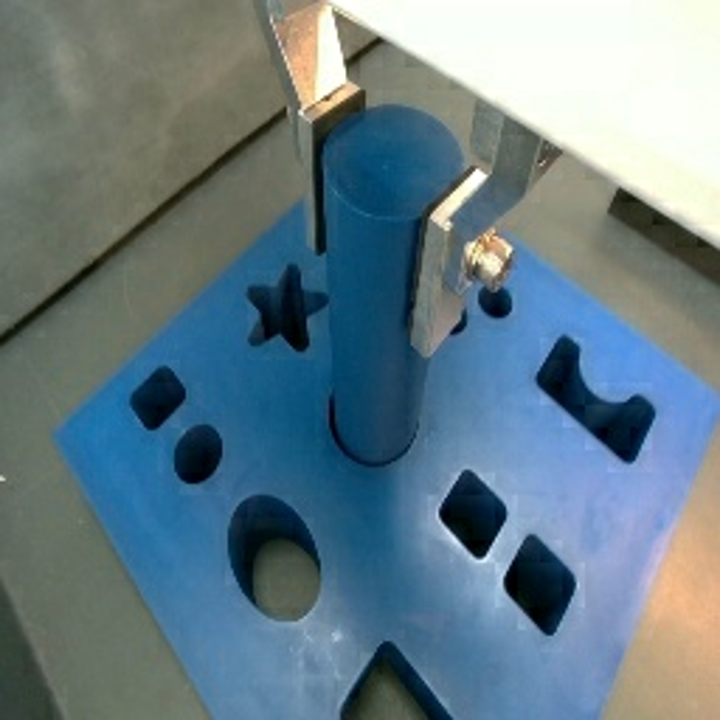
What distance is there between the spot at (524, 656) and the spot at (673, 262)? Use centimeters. 25.7 centimeters.
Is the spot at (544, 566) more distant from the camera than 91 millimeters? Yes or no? Yes.
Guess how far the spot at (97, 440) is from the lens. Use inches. 8.1 inches.
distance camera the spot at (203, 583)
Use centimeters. 17.8 centimeters.
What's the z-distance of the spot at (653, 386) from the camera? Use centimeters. 21.2 centimeters.
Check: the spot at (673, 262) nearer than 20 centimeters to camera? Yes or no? No.
